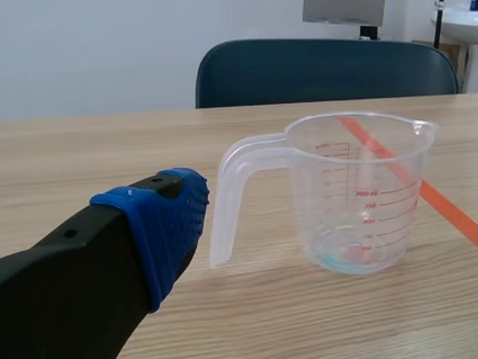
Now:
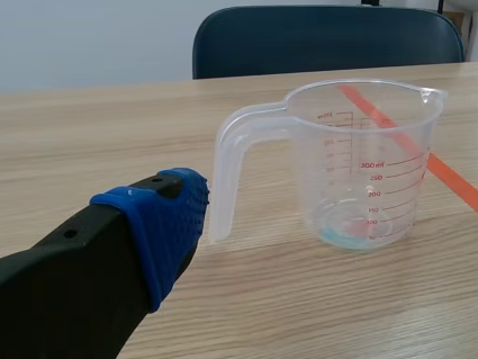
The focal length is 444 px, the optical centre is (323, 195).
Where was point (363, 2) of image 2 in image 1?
[362, 35]
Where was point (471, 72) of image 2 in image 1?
[465, 104]
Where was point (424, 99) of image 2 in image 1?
[416, 131]
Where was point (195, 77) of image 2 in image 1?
[198, 106]
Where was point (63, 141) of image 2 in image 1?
[70, 167]
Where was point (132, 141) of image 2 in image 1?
[136, 168]
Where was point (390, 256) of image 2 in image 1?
[385, 280]
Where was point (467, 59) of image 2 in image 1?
[462, 90]
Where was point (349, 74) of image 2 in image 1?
[347, 105]
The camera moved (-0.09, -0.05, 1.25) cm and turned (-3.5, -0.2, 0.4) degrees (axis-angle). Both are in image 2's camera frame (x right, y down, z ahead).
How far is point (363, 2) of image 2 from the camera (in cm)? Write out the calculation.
Match in image 1: (362, 35)
Lens distortion: small
Without the rotation = (362, 35) rotated by (3.5, 0.2, -0.4) degrees = (363, 3)
Parallax in y = 3 − 2 = 1 px, too small to triangulate
Depth by eye ≈ 168.9 cm
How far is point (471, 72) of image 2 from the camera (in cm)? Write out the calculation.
Match in image 1: (465, 104)
Lens distortion: small
Without the rotation = (465, 104) rotated by (3.5, 0.2, -0.4) degrees = (468, 74)
Parallax in x = 468 − 471 = -3 px, too small to triangulate
Depth by eye ≈ 66.7 cm
